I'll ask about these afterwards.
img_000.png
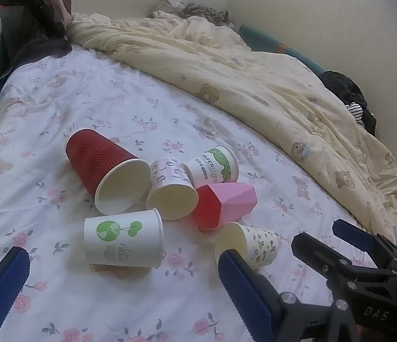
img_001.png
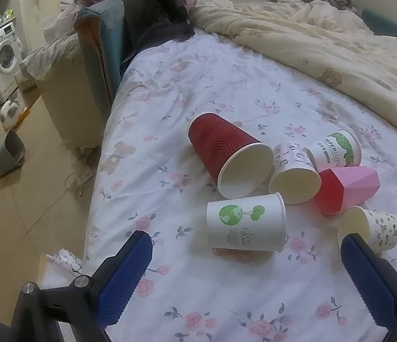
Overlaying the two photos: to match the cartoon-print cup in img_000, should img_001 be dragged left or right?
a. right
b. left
b
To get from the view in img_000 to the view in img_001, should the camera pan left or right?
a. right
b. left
b
